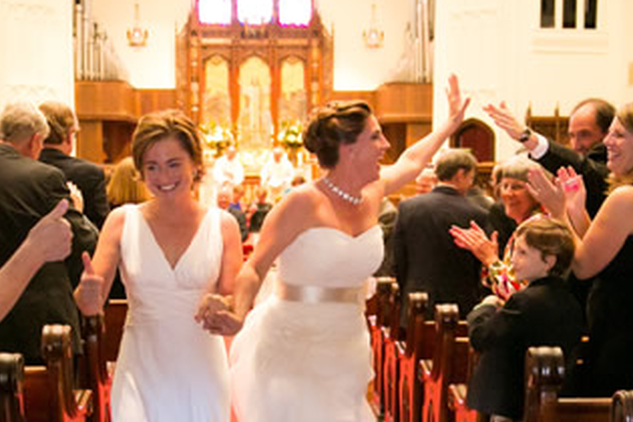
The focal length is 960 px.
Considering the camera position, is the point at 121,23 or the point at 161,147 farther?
the point at 121,23

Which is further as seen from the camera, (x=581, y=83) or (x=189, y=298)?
(x=581, y=83)

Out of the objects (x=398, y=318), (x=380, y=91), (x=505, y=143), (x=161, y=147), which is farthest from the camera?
(x=380, y=91)

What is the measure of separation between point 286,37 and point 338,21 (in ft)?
3.91

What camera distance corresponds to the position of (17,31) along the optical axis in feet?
53.7

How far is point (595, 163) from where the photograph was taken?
4.20m

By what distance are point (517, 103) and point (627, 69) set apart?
6.26 ft

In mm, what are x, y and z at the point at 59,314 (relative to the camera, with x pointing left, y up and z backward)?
(1138, -460, -4277)

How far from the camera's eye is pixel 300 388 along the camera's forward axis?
131 inches

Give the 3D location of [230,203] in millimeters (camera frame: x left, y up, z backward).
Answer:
(1117, 86, -12527)

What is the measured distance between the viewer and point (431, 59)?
62.6 ft

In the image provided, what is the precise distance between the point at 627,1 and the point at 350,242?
1423cm

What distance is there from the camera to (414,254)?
18.4 ft

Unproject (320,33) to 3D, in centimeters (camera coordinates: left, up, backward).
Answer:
(-9, 372, -2043)

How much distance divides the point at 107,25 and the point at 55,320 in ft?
56.2

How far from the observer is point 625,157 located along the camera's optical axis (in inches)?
129

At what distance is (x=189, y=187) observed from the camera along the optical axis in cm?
338

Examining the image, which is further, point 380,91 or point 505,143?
point 380,91

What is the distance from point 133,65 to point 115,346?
16.0 meters

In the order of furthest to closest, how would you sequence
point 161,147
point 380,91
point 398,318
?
point 380,91 → point 398,318 → point 161,147

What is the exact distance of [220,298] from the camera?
3056 millimetres

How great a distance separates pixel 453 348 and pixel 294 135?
12.4m

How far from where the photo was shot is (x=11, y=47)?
1635cm
